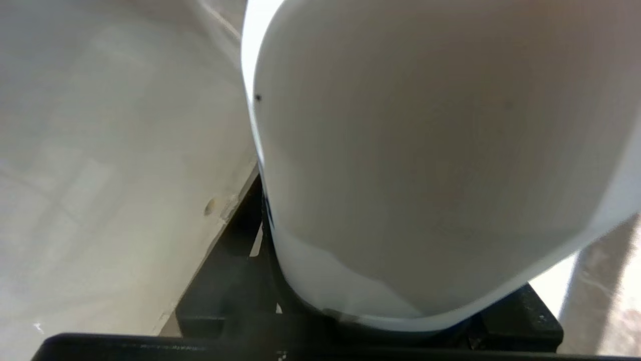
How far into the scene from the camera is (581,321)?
0.905 feet

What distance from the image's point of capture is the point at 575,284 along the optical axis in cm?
30.1

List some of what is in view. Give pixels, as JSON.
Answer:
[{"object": "white bottle", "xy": [431, 166]}]

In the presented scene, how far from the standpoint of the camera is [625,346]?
24.7 cm

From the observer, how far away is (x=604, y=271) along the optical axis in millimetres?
280

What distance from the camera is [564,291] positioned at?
303 mm

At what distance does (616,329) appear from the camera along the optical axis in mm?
251
